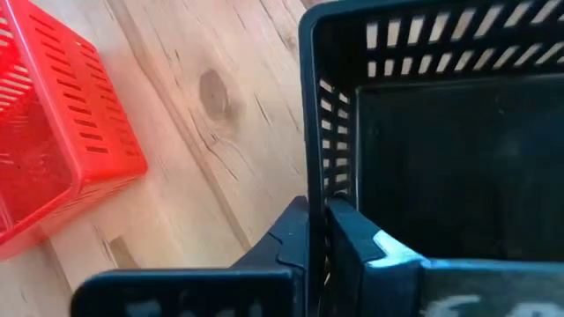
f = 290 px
Operator: what depth is point x=515, y=103 at
Robot: The distance between the lens and point x=515, y=103 is 4.8 inches.
Operator: So how far away from us is the black basket seen at x=441, y=115 in this picture?
Robot: Relative to the camera, the black basket seen at x=441, y=115 sits at a depth of 5.1 inches.
Operator: What's the depth to point x=508, y=35?
Robot: The range from the camera to point x=508, y=35 is 3.9 inches.
Operator: Let me know the depth of point x=288, y=136.
Robot: Point x=288, y=136 is at a depth of 5.8 inches.
